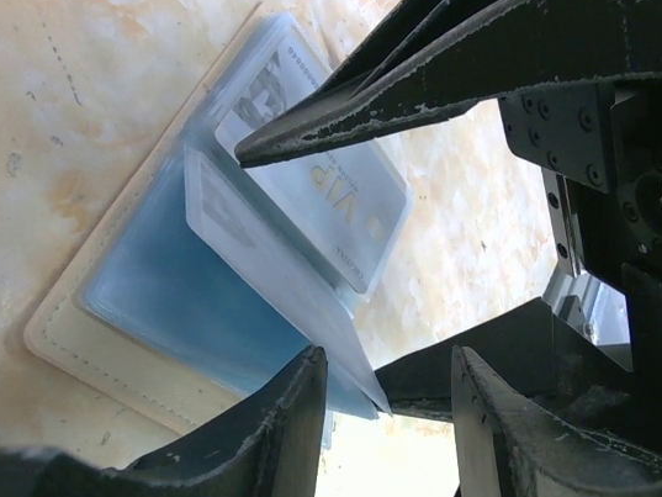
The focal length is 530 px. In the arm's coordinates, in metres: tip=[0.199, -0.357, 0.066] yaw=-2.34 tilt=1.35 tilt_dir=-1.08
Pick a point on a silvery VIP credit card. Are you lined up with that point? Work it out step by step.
Silvery VIP credit card: pixel (333, 196)
Where the gripper would land, going straight down: (341, 364)
Gap right in the picture ≈ 0.013 m
Gap up in the picture ≈ 0.067 m
Picture right, in the arm's axes = (cos(yaw), sin(yaw)) = (cos(-2.34), sin(-2.34)) = (-0.696, -0.718)
Picture up, in the arm's axes = (-sin(yaw), cos(yaw)) = (0.718, -0.696)
Move = gap right * picture right + gap up * picture up = 0.013 * (-0.696, -0.718) + 0.067 * (0.718, -0.696) = (0.039, -0.056) m
Target = tip + move = (0.199, -0.357) + (0.039, -0.056) = (0.238, -0.413) m
Distance to move = sqrt(0.039^2 + (-0.056)^2) = 0.068 m
Lined up (within 0.02 m)? 0.068 >= 0.02, so no
